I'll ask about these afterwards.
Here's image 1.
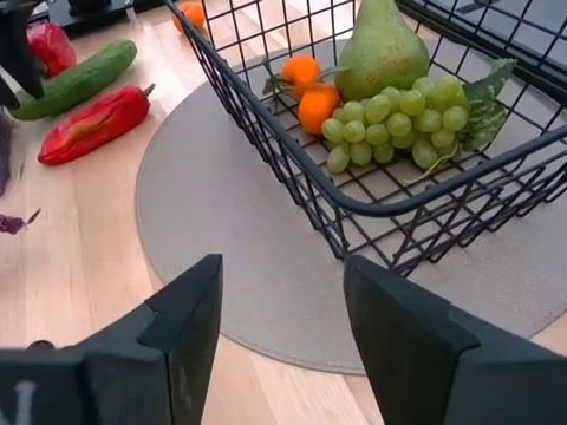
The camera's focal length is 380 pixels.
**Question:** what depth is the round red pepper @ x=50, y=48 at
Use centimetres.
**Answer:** From the lens, the round red pepper @ x=50, y=48 is about 41.4 centimetres away.

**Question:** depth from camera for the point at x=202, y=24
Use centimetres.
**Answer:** The estimated depth of the point at x=202, y=24 from the camera is 50.4 centimetres.

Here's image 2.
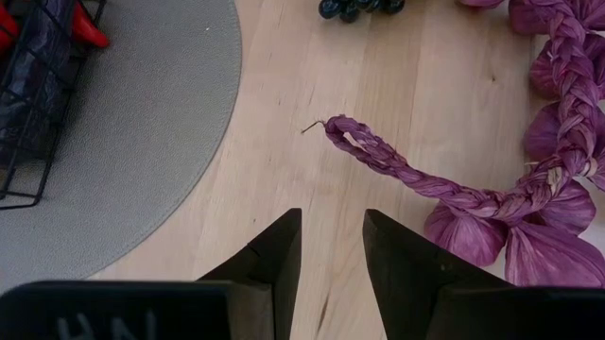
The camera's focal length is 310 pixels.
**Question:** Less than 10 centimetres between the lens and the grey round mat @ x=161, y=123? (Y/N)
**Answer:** N.

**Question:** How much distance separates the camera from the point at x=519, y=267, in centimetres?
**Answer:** The picture puts the point at x=519, y=267 at a depth of 17.3 centimetres.

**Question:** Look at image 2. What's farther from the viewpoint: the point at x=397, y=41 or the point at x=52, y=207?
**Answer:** Depth comparison of the point at x=397, y=41 and the point at x=52, y=207: the farther is the point at x=397, y=41.

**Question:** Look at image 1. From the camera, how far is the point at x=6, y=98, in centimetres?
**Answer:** The point at x=6, y=98 is at a depth of 30.2 centimetres.

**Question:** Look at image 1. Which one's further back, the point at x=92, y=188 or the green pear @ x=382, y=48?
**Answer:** Of the point at x=92, y=188 and the green pear @ x=382, y=48, the one farther from the camera is the point at x=92, y=188.

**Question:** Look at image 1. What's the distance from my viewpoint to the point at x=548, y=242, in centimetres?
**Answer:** From the lens, the point at x=548, y=242 is about 25.4 centimetres away.

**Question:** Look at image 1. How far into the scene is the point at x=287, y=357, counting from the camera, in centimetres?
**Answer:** Relative to the camera, the point at x=287, y=357 sits at a depth of 22.1 centimetres.

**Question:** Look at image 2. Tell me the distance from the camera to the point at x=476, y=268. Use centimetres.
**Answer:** The estimated depth of the point at x=476, y=268 from the camera is 6.4 centimetres.

